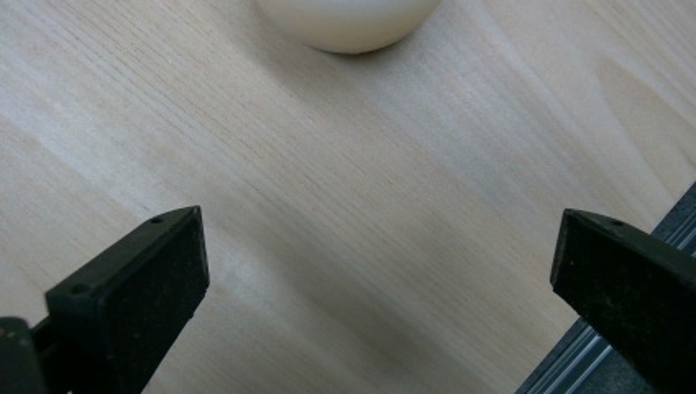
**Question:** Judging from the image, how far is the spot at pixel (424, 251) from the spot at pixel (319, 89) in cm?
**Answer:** Approximately 6.8 cm.

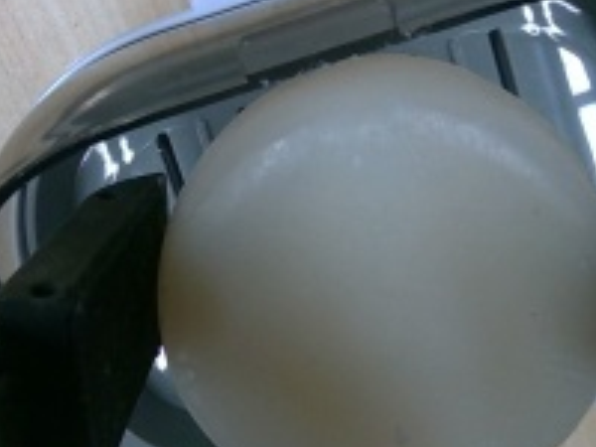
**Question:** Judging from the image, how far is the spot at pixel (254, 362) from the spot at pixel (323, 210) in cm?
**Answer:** Approximately 2.2 cm.

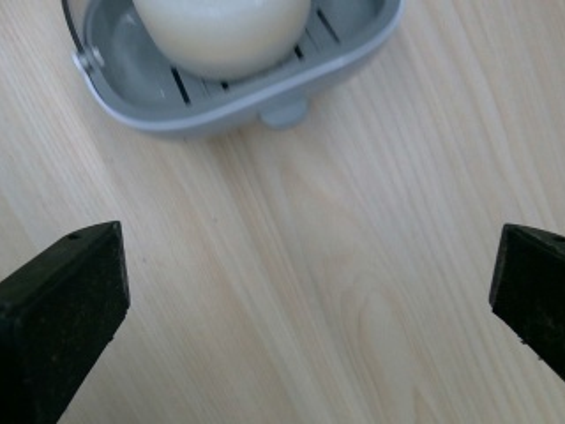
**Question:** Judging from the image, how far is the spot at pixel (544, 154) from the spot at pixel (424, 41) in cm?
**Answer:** Approximately 9.9 cm.

